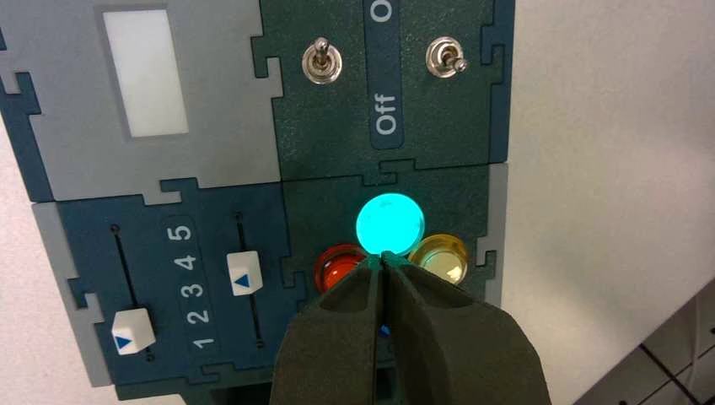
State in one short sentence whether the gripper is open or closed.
The gripper is closed, or very nearly so.
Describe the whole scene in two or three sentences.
A control panel made of interlocking puzzle-like sections in dark green, blue and grey sits on a pale surface. It has two toggle switches, two sliders beside a scale numbered 1 to 5, a blank white rectangle, and a cluster of round colored buttons, one glowing cyan. A dark gripper reaches in from the bottom edge, in front of the buttons.
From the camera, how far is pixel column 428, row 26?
15.6 cm from the camera.
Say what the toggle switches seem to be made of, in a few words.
Shiny silver metal.
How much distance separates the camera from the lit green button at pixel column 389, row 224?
Looks like 17.7 cm.
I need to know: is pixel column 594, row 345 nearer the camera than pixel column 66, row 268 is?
no
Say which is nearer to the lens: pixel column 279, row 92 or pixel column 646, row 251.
The closer one is pixel column 279, row 92.
